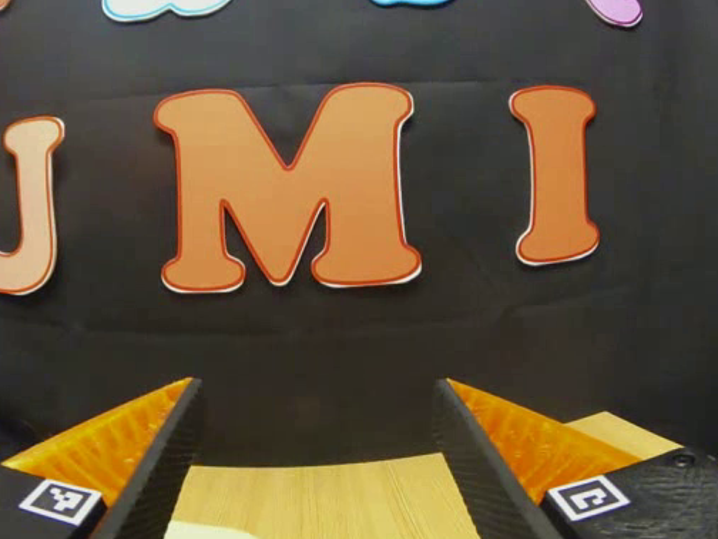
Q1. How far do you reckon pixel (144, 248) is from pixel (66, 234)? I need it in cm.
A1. 14.7 centimetres.

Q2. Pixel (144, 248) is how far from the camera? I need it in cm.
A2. 66.8 centimetres.

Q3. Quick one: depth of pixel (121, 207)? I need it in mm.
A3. 651 millimetres.

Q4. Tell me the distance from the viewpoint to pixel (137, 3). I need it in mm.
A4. 609 millimetres.

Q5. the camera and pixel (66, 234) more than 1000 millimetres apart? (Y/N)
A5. N.

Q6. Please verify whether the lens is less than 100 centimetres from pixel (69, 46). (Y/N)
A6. Y.

